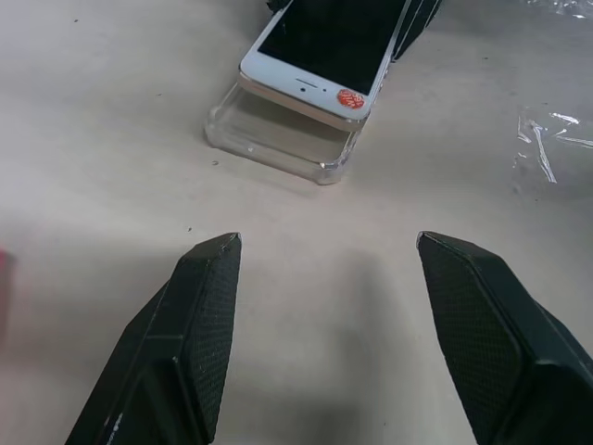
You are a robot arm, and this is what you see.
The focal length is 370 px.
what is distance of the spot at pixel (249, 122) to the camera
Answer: ~16 cm
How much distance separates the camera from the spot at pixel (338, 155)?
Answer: ~15 cm
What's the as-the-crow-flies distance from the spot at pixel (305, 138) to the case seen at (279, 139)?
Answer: ~1 cm
